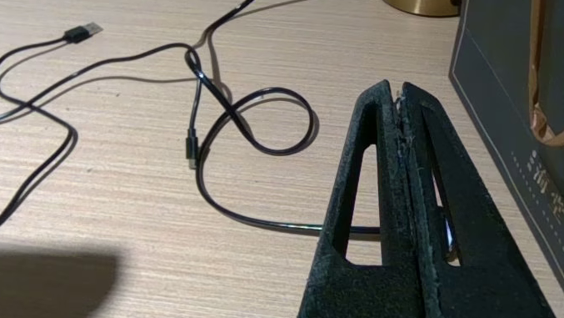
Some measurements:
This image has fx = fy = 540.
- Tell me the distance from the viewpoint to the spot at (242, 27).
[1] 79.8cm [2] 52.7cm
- [2]
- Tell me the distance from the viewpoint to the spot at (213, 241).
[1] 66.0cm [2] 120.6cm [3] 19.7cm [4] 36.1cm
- [4]
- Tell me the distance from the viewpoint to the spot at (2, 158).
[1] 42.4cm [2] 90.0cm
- [1]
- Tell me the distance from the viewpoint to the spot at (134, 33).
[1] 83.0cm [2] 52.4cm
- [2]
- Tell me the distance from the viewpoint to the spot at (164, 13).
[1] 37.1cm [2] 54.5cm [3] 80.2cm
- [2]
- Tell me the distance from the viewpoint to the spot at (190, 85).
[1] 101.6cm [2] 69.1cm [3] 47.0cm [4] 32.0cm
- [3]
